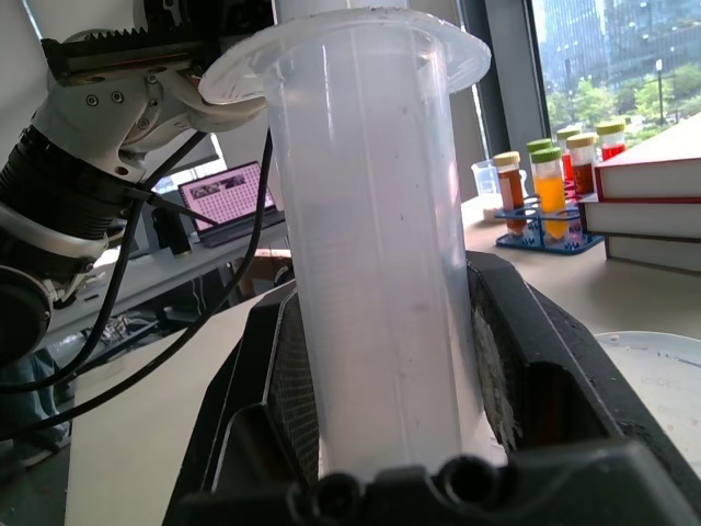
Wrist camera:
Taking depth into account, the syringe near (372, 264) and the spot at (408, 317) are 1.1 cm apart.
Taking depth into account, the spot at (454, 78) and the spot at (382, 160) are 3.5 cm apart.
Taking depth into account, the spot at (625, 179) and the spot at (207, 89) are 38.9 cm apart.
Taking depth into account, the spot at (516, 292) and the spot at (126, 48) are 13.4 cm apart.
